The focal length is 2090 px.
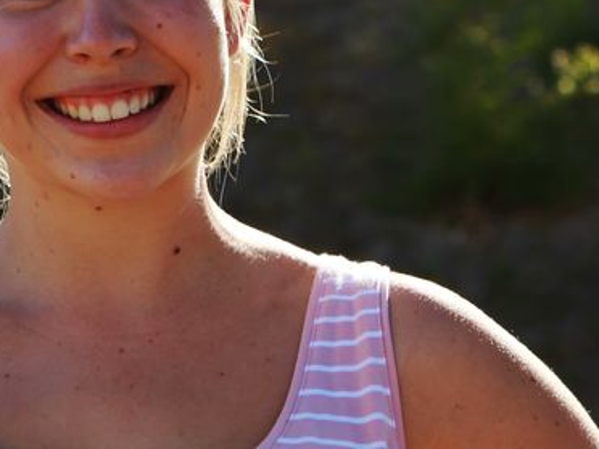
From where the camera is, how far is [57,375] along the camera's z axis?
1897mm

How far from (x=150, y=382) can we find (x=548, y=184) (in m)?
7.39

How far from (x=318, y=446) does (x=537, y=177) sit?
745 cm

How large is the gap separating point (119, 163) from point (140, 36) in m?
0.12

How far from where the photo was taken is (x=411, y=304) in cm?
190

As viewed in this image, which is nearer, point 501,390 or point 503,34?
point 501,390

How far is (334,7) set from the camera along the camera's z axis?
1076cm

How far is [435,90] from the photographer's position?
9353 millimetres

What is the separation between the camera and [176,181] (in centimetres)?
193

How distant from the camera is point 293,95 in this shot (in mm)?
10129

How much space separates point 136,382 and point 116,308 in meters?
0.08

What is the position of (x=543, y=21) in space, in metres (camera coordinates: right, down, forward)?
(1.13, -0.94, 9.67)

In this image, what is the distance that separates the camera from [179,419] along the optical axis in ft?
6.12

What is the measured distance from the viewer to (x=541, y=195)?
920 centimetres

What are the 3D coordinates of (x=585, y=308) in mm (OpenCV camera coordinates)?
(1184, 347, 8624)

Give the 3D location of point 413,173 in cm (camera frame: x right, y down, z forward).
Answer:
(50, -23, 927)

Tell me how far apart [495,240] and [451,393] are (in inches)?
284

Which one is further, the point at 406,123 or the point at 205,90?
the point at 406,123

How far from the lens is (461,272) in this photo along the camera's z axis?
8.84 metres

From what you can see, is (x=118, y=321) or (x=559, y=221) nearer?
(x=118, y=321)

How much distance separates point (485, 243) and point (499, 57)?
33.2 inches
